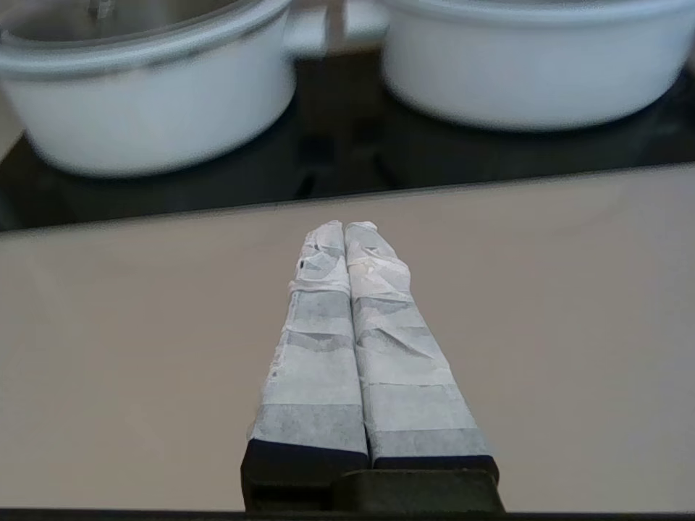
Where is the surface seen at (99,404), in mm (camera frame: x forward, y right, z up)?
(278, -156, -91)

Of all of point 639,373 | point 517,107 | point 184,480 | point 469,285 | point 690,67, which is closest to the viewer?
point 184,480

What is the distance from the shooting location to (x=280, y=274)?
0.35 m

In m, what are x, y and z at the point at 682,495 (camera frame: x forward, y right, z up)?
(0.239, 0.161, -0.114)

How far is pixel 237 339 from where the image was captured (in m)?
0.31

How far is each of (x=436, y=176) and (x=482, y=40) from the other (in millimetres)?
129

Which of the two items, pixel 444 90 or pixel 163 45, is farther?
pixel 444 90

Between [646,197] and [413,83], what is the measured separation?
246mm

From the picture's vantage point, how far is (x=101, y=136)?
42.5 centimetres

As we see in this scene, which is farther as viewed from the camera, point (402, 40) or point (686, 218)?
point (402, 40)

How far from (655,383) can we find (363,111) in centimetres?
38.5

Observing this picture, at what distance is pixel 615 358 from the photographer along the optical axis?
29.6 centimetres

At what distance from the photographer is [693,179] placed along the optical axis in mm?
421

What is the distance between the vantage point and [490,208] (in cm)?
40.5

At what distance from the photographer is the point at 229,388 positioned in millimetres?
285

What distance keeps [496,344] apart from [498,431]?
6.0cm

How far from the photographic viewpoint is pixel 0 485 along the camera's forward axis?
0.798ft
